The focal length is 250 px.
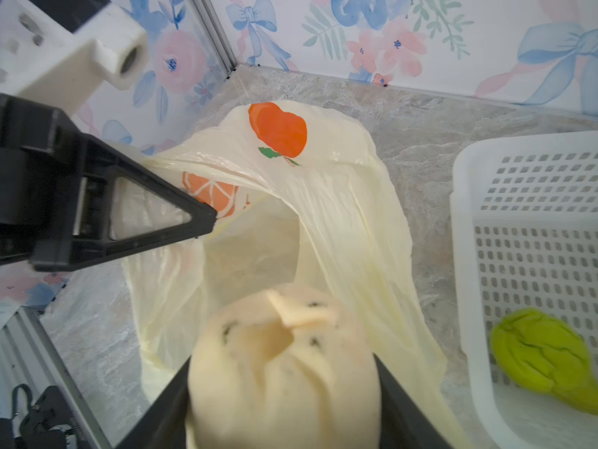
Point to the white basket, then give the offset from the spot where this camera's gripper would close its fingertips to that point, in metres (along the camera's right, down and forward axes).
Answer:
(466,272), offset (0.157, -0.010, 0.142)

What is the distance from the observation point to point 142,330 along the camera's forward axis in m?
0.149

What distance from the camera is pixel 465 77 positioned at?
43.6cm

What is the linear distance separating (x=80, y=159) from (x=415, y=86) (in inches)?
21.45

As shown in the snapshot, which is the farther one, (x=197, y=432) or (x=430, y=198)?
(x=430, y=198)

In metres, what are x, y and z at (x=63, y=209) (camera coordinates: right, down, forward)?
(-0.112, -0.007, 0.115)

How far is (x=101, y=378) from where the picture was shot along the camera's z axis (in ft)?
1.277

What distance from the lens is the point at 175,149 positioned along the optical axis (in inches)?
6.76

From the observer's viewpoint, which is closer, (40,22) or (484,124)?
(40,22)

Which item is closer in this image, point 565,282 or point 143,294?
point 143,294

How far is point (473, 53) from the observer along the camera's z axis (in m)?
0.405

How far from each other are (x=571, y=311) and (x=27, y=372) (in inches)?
31.68

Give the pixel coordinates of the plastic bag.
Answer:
(333,217)

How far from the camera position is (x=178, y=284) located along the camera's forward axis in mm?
162

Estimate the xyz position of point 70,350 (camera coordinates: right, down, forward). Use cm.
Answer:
(-40.3, 20.7, 42.5)

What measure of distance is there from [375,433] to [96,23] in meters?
0.210

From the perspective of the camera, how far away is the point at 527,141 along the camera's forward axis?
0.887 ft

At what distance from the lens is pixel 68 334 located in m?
0.439
